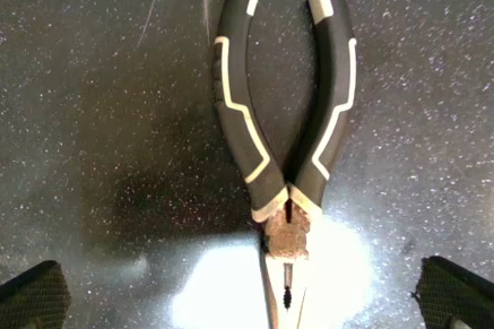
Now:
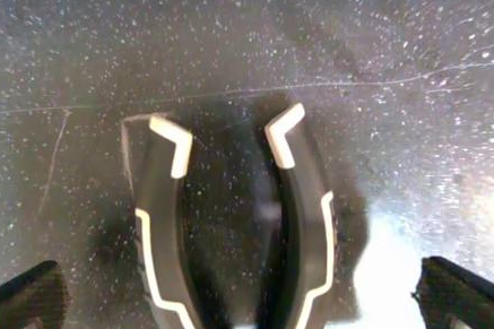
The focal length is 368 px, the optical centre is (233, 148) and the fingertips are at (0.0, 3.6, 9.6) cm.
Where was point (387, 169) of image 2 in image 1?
[393, 40]
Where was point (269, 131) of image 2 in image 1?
out of view
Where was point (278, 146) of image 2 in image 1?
[322, 0]
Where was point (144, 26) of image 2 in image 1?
out of view
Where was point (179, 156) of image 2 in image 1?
out of view
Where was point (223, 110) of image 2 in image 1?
out of view
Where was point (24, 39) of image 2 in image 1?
out of view
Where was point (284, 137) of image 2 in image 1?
out of view
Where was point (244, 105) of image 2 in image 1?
out of view
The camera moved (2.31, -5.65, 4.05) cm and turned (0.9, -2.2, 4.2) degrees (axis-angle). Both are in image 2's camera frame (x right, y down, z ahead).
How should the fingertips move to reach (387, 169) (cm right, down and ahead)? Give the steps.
In image 1: (393, 40)
Lens distortion: small
Without the rotation = (393, 40) rotated by (-0.9, 2.2, -4.2) degrees = (401, 32)
Shift in y = 32 − 169 = -137 px
Pixels from centre = 32 − 148 = -116 px
Depth = (focal length × move down − pixels from centre × move ahead) / shift = (368 × (-5.65) − (-116) × 4.05) / (-137) = (-2079.2 − (-469.8)) / (-137) = -1609.4 / (-137) = 11.7 cm
Right of the camera = (x − centre x) × depth / focal length = (387 − 233) × 11.7 / 368 = 4.9 cm
Down from the camera = (y − centre y) × depth / focal length = (169 − 148) × 11.7 / 368 = 0.7 cm
Offset = (right, down, depth) − fingertips = (4.9, 0.7, 11.7) − (0.0, 3.6, 9.6) = (4.9, -2.9, 2.1) cm
Would the fingertips close on that exact spot? no
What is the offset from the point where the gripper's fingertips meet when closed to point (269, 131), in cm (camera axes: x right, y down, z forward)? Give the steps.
In image 1: out of view, so can't triangulate
Depth ≈ 10.0 cm
Right of the camera = (x − centre x) × depth / focal length = (269 − 233) × 10.0 / 368 = 1.0 cm
Down from the camera = (y − centre y) × depth / focal length = (131 − 148) × 10.0 / 368 = -0.5 cm
Offset = (right, down, depth) − fingertips = (1.0, -0.5, 10.0) − (0.0, 3.6, 9.6) = (1.0, -4.1, 0.4) cm
Would the fingertips close on that exact spot? no
